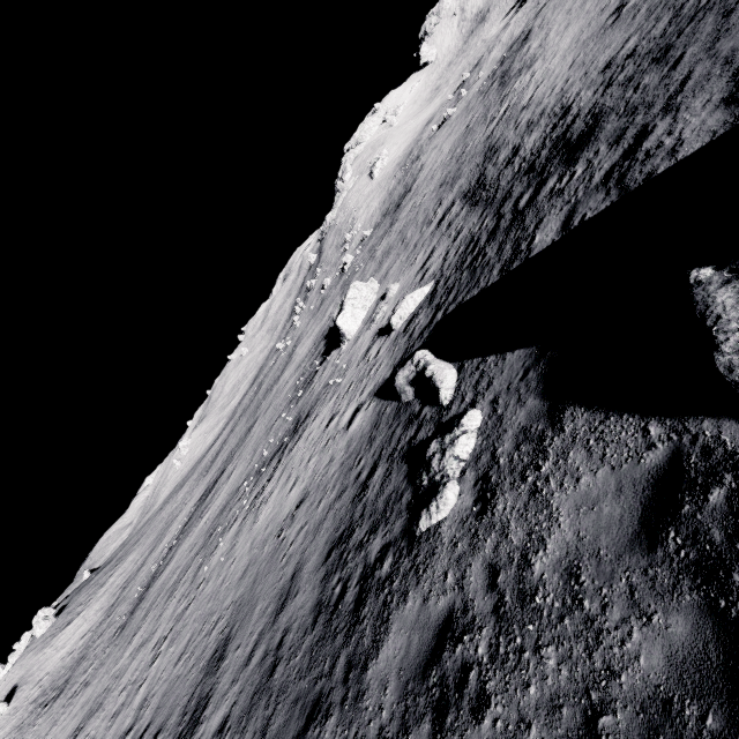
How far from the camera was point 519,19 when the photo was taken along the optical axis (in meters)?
61.4

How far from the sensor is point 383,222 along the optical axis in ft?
189

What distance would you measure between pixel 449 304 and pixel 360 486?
8.10 m

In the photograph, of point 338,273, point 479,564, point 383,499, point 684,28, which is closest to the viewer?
point 479,564

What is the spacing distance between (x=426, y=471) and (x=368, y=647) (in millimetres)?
3747

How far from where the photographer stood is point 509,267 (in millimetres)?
12188

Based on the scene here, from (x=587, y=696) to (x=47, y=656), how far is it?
248 ft

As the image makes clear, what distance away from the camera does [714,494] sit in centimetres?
397

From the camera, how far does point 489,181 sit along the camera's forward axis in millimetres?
21953

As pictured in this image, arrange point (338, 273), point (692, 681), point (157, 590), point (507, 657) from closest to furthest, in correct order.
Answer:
point (692, 681) → point (507, 657) → point (157, 590) → point (338, 273)

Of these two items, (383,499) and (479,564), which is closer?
(479,564)

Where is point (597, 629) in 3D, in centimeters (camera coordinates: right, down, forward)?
(261, 298, 423)

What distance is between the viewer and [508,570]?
224 inches

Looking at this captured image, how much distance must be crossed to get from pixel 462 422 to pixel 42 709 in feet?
189

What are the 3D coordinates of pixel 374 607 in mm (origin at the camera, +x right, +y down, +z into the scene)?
(112, 5157, 7992)

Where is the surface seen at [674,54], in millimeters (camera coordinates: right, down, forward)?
(9118, -9394, 11031)

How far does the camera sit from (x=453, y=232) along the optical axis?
2198 cm

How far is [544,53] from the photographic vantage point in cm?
3017

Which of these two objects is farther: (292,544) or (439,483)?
(292,544)

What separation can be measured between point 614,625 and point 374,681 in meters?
4.69

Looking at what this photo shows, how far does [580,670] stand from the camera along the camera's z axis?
164 inches

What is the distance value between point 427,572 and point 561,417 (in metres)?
3.88

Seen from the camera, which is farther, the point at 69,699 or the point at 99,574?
the point at 99,574
